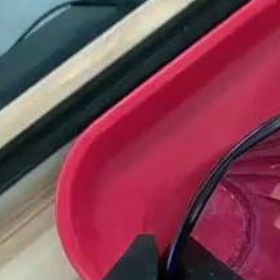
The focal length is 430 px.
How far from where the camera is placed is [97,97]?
0.920 ft

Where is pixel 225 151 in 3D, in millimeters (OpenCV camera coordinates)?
(57, 8, 292)

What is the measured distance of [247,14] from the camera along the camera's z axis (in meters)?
0.290

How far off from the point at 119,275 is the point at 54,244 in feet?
0.679

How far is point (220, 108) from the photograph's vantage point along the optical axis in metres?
0.299

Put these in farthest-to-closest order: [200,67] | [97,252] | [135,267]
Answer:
[200,67] → [97,252] → [135,267]

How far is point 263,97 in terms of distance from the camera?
0.302 meters

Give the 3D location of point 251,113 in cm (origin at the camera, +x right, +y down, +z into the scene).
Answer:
(7.5, -1.7, 29.9)

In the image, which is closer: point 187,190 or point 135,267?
point 135,267

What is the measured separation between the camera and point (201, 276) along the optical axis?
3.12 inches

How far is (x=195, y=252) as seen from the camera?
9.2 cm

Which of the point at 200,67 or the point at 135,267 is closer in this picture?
the point at 135,267

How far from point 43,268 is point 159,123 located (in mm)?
122

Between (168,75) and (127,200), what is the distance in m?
0.085

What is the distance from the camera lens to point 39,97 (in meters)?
0.284

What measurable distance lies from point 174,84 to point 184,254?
0.201 m

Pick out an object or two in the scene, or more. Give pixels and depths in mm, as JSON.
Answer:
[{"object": "red tray wall", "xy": [99, 191], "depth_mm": 281}]

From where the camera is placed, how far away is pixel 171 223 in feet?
0.923
